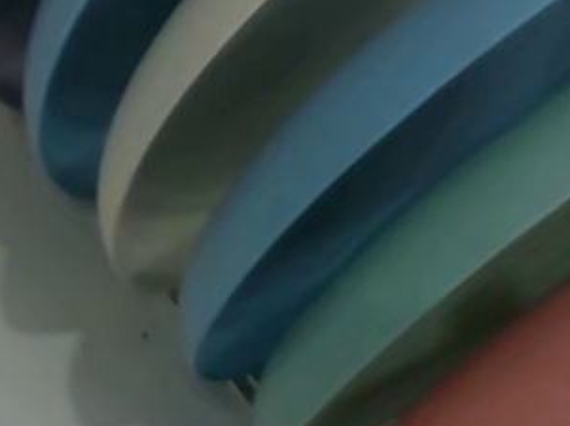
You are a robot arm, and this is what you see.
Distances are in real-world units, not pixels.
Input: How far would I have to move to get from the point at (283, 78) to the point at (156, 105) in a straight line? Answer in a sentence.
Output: The distance from the point at (283, 78) to the point at (156, 105) is 4 in.
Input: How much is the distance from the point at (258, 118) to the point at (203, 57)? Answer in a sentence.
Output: In the real scene, the point at (258, 118) and the point at (203, 57) are separated by 4 in, point to point.
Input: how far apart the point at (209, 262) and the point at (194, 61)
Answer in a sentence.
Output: As the crow flies, the point at (209, 262) to the point at (194, 61) is 2 in.
